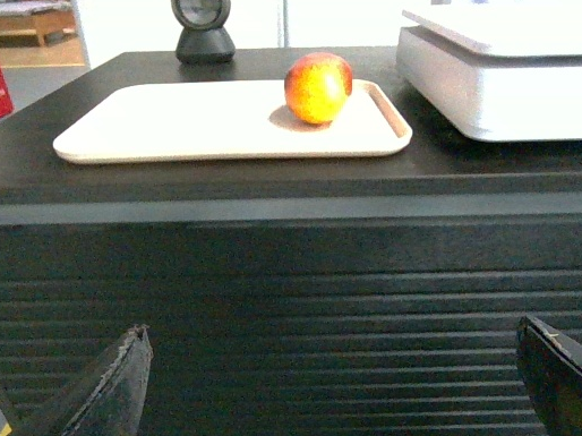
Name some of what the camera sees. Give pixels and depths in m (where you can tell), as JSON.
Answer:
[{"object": "black round scanner", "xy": [202, 16], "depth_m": 0.721}, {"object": "black checkout counter", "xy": [257, 289], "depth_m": 0.375}, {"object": "flat beige tray", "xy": [179, 125]}, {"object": "white scale", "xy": [530, 74], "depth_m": 0.325}, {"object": "dark red mango", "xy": [317, 87], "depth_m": 0.404}]

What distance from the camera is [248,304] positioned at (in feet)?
1.25

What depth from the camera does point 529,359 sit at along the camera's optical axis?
8.4cm

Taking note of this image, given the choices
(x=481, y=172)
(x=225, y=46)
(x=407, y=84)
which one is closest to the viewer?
(x=481, y=172)

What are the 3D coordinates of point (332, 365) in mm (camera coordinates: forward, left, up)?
(411, -38, -135)

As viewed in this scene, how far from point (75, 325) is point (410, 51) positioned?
1.455 ft

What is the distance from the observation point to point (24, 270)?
1.223 ft

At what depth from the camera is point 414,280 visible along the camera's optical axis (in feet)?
1.22

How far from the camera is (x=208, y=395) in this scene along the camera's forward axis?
0.43 metres

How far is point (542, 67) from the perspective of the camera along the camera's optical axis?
12.78 inches

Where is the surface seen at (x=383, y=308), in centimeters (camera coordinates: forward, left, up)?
(38.4, -7.8, -7.7)

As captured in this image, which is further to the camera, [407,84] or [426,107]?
[407,84]

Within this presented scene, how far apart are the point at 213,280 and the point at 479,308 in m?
0.23

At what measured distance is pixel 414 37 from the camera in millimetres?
492

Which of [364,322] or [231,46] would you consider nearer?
[364,322]

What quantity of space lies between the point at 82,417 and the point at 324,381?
37.1 centimetres

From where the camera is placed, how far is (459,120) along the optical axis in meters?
0.36

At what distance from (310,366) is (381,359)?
6.4 cm
